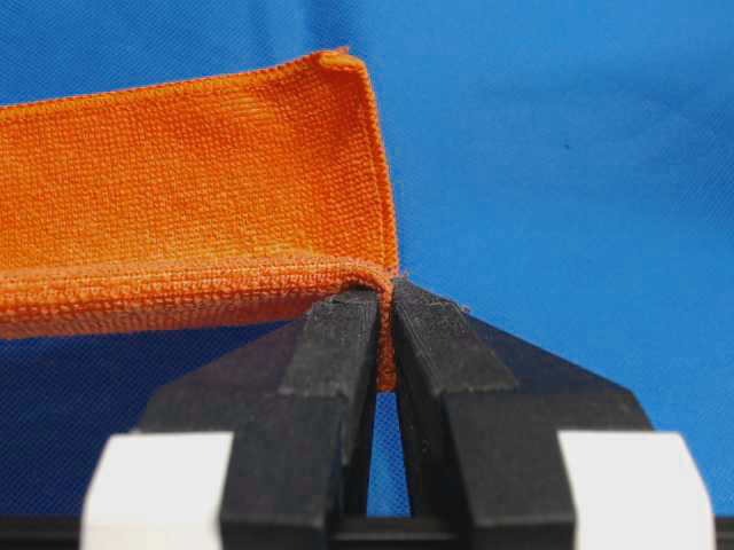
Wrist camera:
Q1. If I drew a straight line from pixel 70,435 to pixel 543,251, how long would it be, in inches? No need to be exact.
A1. 6in

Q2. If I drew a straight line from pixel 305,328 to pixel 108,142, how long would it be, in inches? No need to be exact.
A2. 6in

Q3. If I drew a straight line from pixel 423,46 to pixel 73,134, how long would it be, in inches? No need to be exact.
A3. 5in

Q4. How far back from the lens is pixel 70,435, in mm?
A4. 211mm

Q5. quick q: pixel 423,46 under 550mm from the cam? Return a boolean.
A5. True

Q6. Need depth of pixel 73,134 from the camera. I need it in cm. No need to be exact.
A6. 23cm

